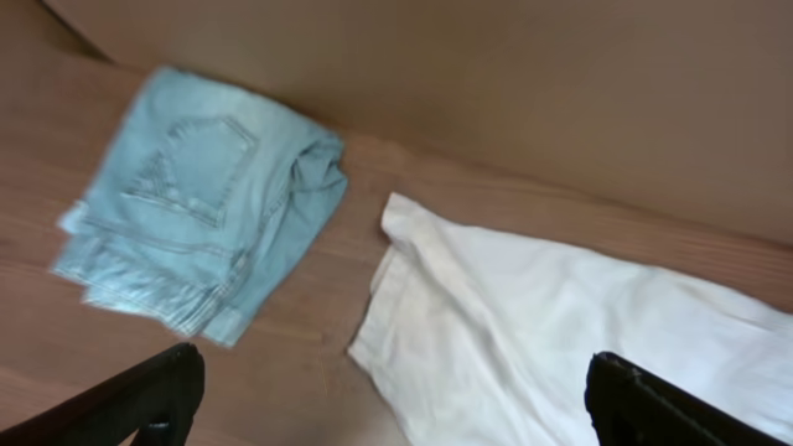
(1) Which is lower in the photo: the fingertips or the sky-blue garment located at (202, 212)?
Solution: the fingertips
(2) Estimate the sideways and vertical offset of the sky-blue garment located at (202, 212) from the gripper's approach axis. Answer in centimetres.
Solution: 20.9 left, then 10.6 down
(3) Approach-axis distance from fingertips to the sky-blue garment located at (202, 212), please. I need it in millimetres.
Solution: 320
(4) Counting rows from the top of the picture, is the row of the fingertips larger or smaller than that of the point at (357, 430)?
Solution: smaller
